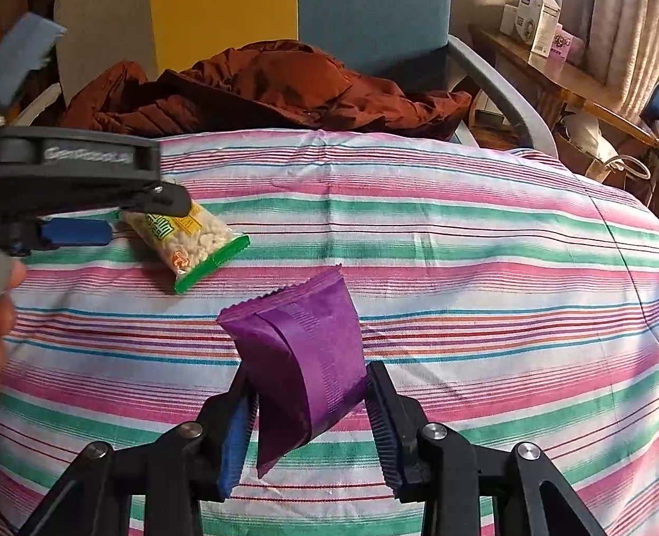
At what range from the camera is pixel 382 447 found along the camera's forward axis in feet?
0.276

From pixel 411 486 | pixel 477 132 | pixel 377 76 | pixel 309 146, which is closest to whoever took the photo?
pixel 411 486

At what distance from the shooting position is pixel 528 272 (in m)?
0.230

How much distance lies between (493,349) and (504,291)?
0.161 feet

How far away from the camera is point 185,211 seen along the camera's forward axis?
0.572 feet

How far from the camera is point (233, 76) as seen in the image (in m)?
0.382

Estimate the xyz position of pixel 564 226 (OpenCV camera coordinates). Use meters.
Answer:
(0.242, -0.046, 0.266)

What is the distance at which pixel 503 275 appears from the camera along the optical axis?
0.738 feet

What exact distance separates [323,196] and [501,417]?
8.33 inches

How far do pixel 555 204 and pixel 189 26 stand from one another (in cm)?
85.4

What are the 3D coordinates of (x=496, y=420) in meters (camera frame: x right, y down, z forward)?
(0.106, 0.093, 0.166)

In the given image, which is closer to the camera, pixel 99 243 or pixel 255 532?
pixel 255 532

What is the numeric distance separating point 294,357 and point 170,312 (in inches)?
5.63

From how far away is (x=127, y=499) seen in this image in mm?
54

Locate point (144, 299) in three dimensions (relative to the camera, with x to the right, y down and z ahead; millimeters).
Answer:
(-130, 21, 201)

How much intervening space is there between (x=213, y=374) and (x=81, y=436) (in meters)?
0.105

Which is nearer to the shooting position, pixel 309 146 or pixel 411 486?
pixel 411 486

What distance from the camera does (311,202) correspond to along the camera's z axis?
25.8cm

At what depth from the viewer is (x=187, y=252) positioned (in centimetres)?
20.5

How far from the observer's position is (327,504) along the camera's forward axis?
0.138m

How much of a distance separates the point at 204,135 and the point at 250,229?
0.520 feet

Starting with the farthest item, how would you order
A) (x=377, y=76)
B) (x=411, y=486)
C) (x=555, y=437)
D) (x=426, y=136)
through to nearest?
(x=377, y=76), (x=426, y=136), (x=555, y=437), (x=411, y=486)

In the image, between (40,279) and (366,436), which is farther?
(40,279)
